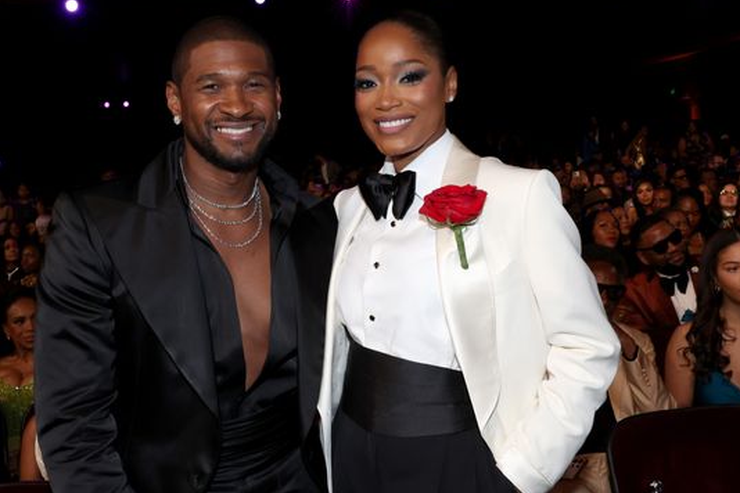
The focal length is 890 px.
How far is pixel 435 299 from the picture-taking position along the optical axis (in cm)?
206

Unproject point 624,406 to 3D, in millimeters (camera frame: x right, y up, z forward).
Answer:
(1114, -703, 3957)

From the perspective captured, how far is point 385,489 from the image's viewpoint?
6.81ft

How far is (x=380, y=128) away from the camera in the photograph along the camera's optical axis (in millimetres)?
2201

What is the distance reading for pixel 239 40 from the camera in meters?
2.10

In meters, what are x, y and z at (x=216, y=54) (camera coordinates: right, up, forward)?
(-0.36, 0.45, 2.09)

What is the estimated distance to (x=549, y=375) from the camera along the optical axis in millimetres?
2069

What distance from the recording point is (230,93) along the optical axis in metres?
2.09

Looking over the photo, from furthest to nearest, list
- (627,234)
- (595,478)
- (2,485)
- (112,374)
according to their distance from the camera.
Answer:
(627,234)
(595,478)
(2,485)
(112,374)

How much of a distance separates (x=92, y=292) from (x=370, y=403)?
70cm

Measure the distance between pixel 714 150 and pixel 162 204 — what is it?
14584 mm

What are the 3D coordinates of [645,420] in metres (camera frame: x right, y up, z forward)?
(0.97, -0.61, 3.18)

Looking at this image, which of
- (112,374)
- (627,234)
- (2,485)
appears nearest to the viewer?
(112,374)

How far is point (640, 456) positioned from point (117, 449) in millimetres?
1947

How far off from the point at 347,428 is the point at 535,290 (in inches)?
22.9

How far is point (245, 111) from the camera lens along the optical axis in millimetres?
2074

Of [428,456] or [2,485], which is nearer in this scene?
[428,456]

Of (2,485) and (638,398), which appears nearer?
(2,485)

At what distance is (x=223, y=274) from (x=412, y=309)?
445mm

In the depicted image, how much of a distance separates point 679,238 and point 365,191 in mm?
3768

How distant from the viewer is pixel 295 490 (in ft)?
6.89

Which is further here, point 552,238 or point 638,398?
point 638,398

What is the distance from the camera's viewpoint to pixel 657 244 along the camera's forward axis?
5.54 m
